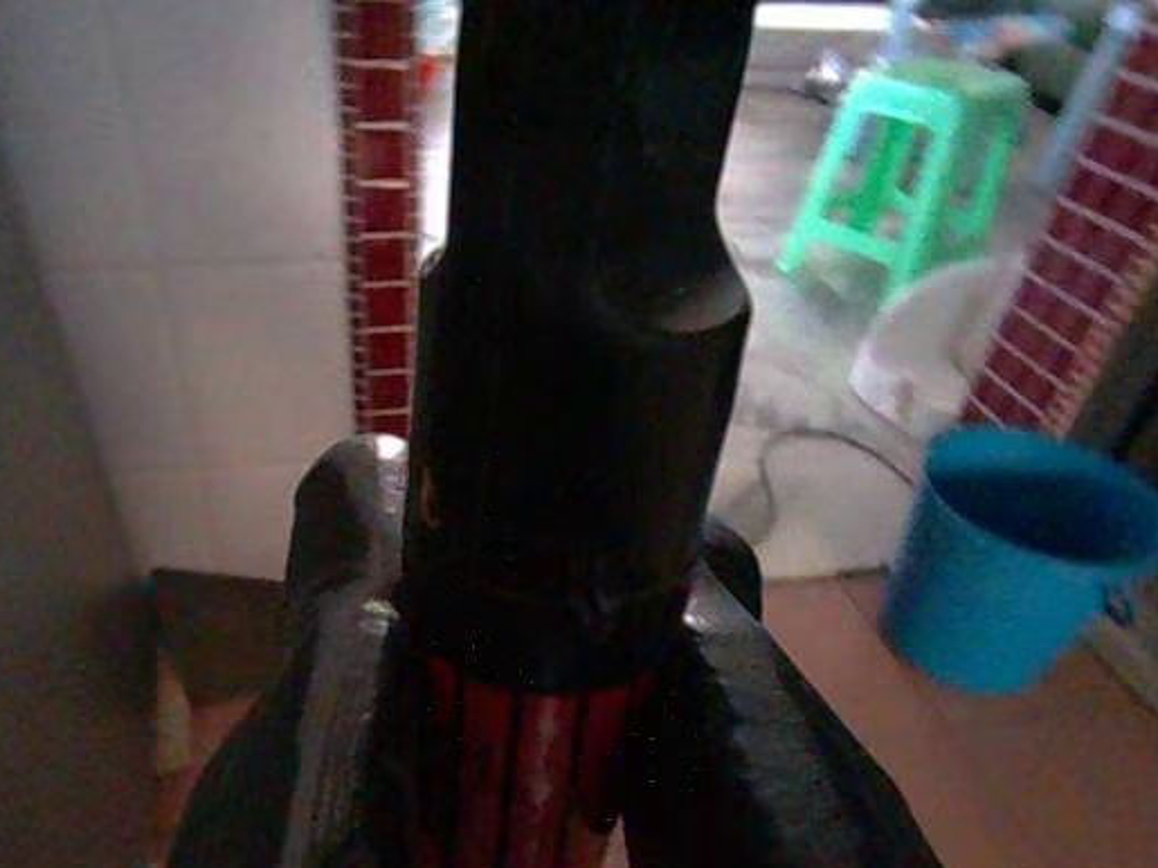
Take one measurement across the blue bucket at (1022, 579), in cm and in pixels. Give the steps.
Real size ~ 30.5 cm
Endpoints: (988, 695), (1063, 442)
Size in pixels = sqrt((1063 - 988)**2 + (695 - 442)**2) = 264 px
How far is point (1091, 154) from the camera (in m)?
1.078
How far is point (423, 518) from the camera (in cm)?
6.9
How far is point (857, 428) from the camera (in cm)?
146.8
